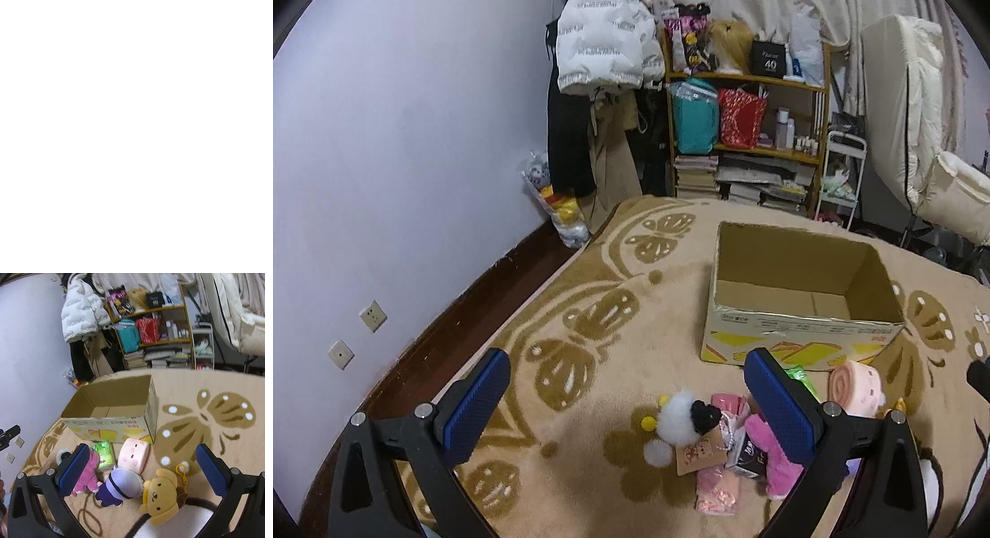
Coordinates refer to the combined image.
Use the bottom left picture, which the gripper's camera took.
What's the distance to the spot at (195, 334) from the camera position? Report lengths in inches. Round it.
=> Depth: 36 in.
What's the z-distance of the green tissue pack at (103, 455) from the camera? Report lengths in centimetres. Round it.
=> About 28 cm.
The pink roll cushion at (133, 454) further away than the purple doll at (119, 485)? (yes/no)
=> Yes
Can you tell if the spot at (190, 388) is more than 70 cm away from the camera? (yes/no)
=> No
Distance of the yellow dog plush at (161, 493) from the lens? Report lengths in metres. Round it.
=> 0.17 m.
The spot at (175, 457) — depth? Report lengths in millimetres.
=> Approximately 257 mm.
